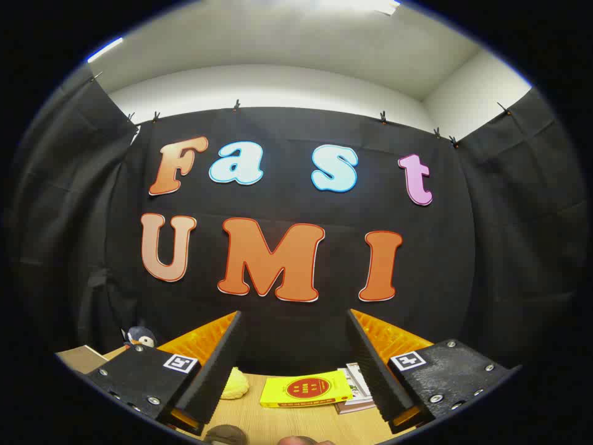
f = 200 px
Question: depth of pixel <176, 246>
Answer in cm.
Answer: about 70.2 cm

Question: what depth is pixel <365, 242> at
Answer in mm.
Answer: about 714 mm

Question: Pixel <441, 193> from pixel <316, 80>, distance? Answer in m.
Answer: about 1.604 m

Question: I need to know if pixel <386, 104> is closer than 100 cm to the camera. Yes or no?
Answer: no

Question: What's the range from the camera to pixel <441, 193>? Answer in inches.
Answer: about 31.1 in

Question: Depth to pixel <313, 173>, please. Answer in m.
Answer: about 0.775 m

